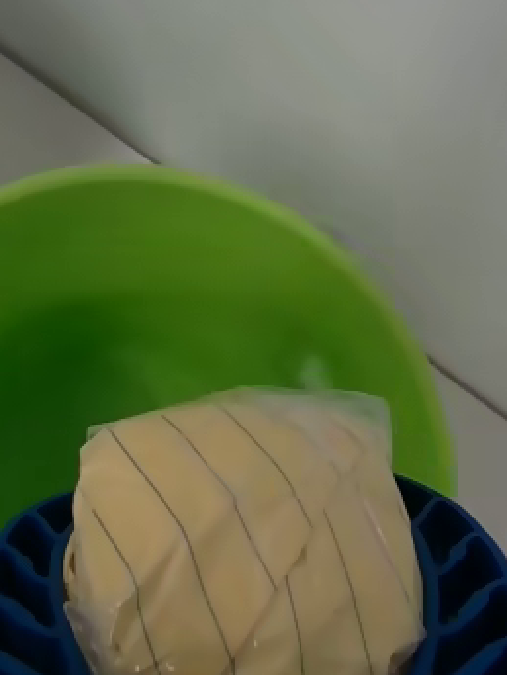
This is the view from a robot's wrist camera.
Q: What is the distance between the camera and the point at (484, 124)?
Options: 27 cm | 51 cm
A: 27 cm
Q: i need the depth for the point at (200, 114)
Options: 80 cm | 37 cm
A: 37 cm
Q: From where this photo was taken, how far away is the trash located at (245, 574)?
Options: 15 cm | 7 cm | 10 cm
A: 10 cm
